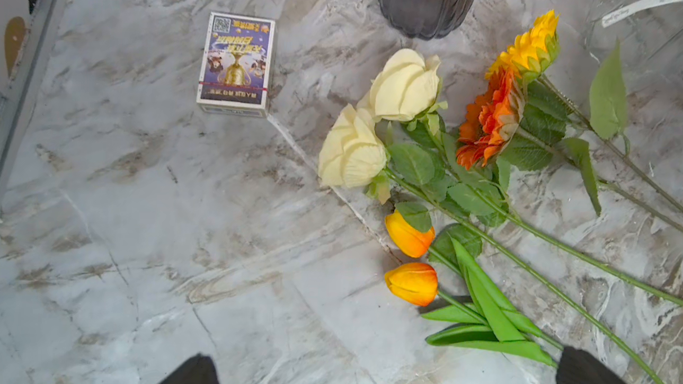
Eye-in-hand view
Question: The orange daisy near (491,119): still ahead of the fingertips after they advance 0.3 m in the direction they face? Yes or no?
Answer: no

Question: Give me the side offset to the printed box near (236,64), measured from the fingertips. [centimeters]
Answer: 14.1 left

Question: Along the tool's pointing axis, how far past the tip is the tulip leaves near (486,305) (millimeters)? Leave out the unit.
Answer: 165

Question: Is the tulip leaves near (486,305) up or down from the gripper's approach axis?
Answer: down

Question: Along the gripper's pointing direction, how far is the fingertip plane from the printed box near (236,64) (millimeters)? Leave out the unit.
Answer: 275

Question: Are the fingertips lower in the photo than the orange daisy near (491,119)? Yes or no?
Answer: yes

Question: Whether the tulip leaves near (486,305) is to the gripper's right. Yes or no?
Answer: yes

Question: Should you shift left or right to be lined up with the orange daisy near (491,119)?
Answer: right

